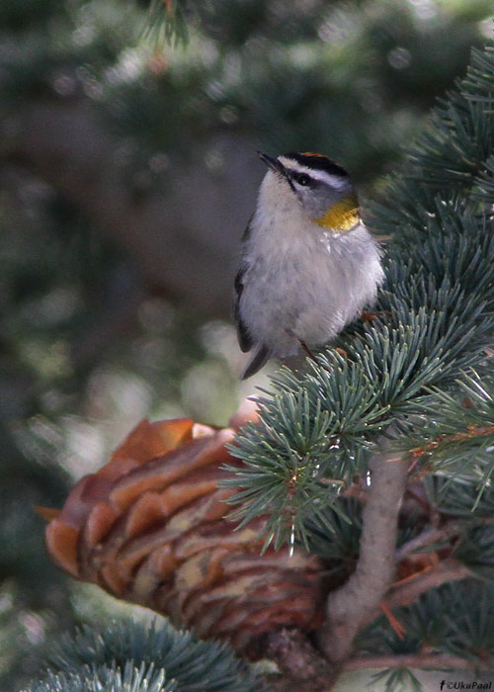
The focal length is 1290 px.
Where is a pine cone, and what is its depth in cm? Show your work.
Location: (183, 538)
Edge pixels: (86, 476), (317, 625)
Size in pixels = sqrt((317 - 86)^2 + (625 - 476)^2) = 275 px
True size ≈ 7.3 cm
Depth = focal length * true size / size in pixels = 1290 * 7.3 / 275 = 34.2 cm
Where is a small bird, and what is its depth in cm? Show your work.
Location: (301, 259)
Edge pixels: (282, 358), (323, 156)
Size in pixels = sqrt((323 - 282)^2 + (358 - 156)^2) = 206 px
True size ≈ 6.9 cm
Depth = focal length * true size / size in pixels = 1290 * 6.9 / 206 = 43.2 cm
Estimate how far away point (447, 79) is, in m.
0.54
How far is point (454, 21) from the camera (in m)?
0.54
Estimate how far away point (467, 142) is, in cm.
37.5
